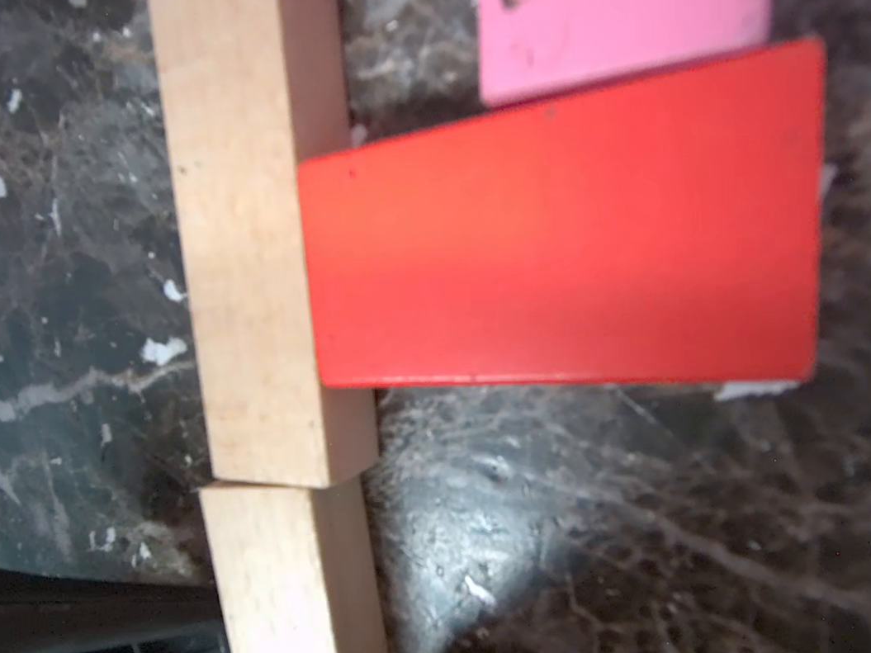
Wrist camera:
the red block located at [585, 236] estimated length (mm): 60
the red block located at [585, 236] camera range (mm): 62
